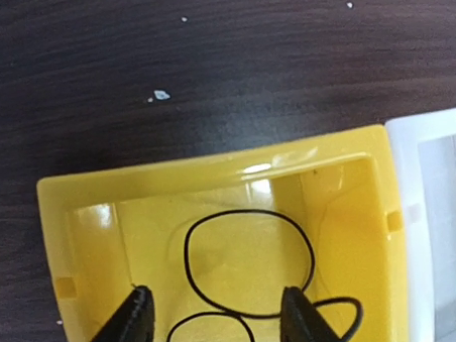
* **depth at the yellow plastic bin near (111,255):** 13.7 cm
* **the yellow plastic bin near (111,255) lateral side:** left
